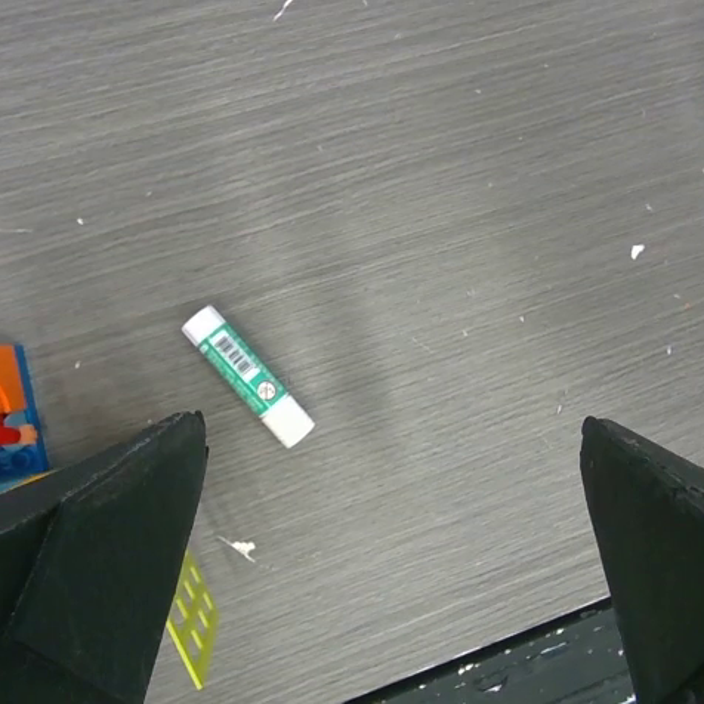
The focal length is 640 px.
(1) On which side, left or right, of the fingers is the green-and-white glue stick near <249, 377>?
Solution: Left
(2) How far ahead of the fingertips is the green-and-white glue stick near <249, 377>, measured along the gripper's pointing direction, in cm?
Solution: Around 11.4 cm
